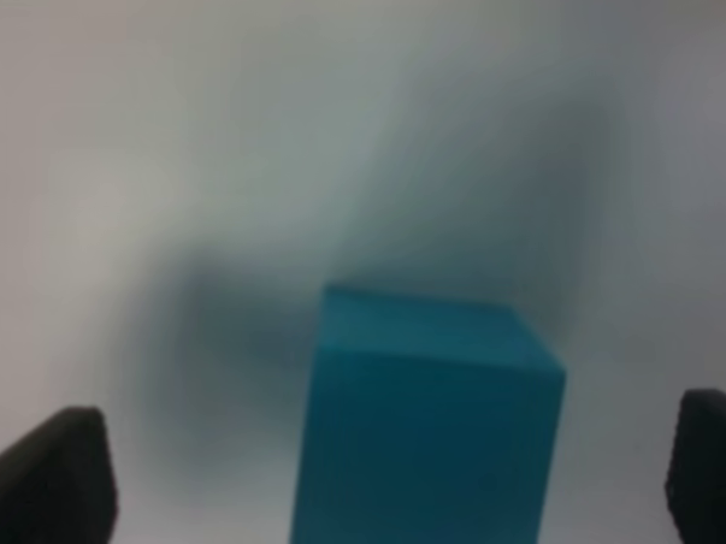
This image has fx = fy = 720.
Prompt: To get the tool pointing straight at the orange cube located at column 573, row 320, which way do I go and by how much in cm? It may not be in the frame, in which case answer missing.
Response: missing

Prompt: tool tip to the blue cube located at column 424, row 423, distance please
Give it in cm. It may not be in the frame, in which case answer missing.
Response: approx. 1.6 cm

